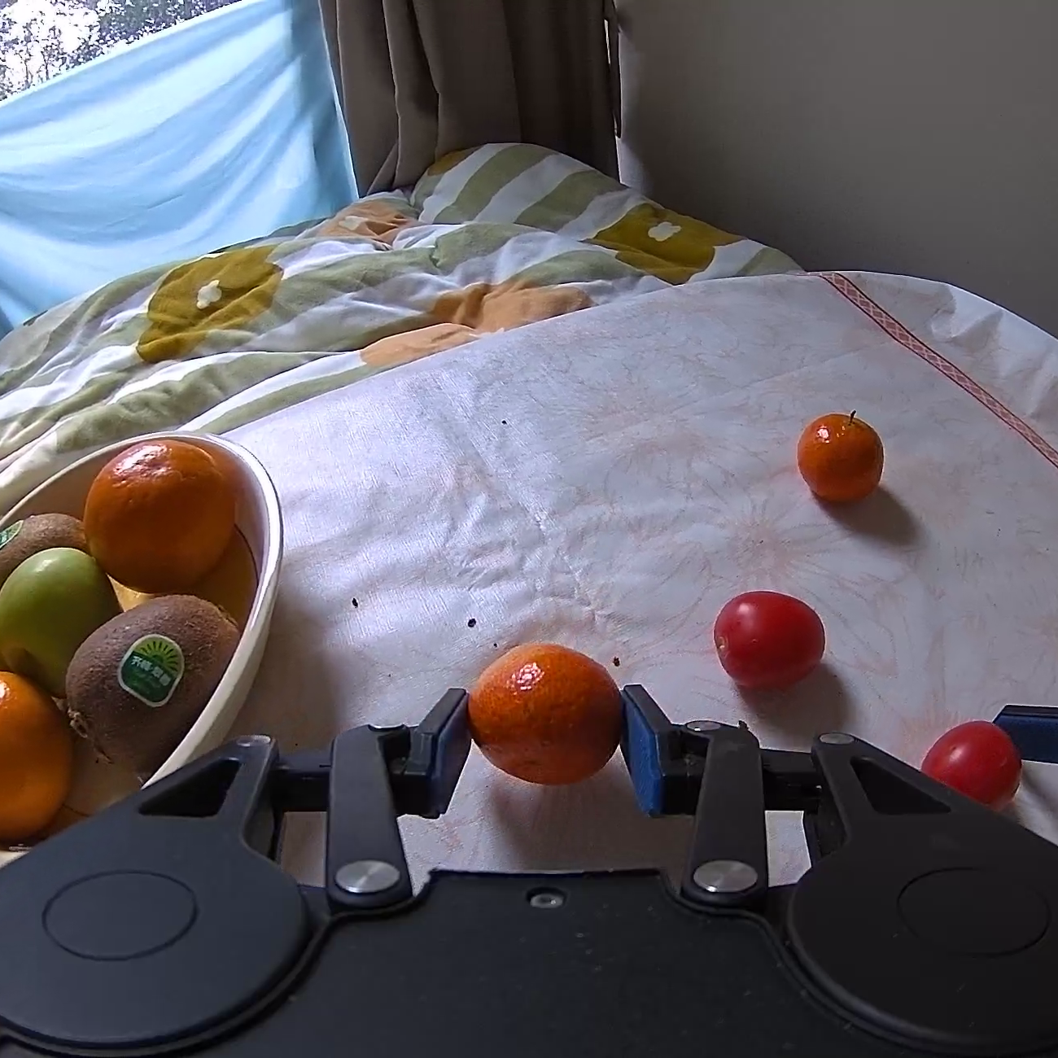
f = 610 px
Prompt: Length of the straight line joining the blue cloth at column 200, row 137 and the mandarin at column 544, row 706 (inches)? Round it. Tell me briefly.
Response: Estimated: 59 inches.

Prompt: Would the mandarin at column 544, row 706 make it through a 3 inches-wide passage?
Response: yes

